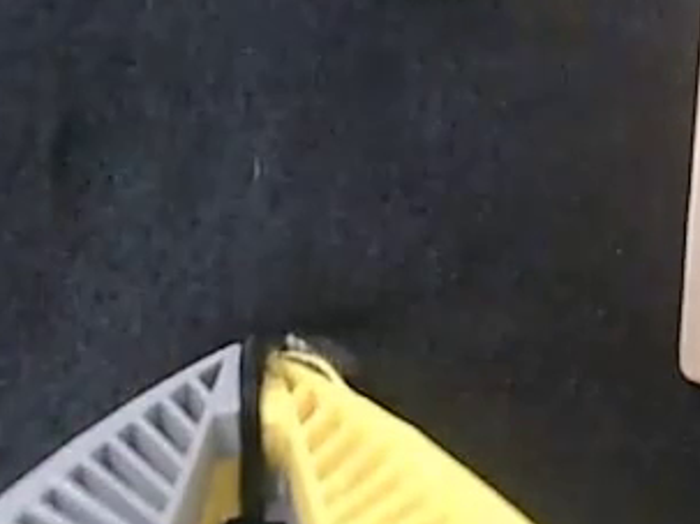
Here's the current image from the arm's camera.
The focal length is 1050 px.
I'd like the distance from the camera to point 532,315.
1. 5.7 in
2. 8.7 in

1. 5.7 in

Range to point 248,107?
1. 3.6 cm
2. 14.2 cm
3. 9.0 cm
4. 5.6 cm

2. 14.2 cm

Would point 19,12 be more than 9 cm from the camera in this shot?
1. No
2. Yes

2. Yes

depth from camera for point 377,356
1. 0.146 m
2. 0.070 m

1. 0.146 m

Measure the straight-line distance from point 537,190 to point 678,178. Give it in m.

0.019 m

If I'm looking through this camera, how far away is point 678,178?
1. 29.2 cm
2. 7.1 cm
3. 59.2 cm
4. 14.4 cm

4. 14.4 cm

